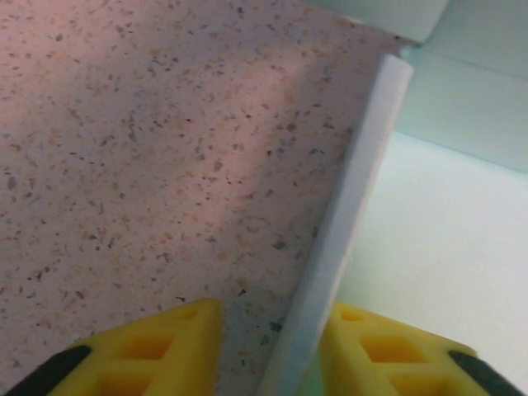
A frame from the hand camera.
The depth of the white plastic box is 9.7 cm.
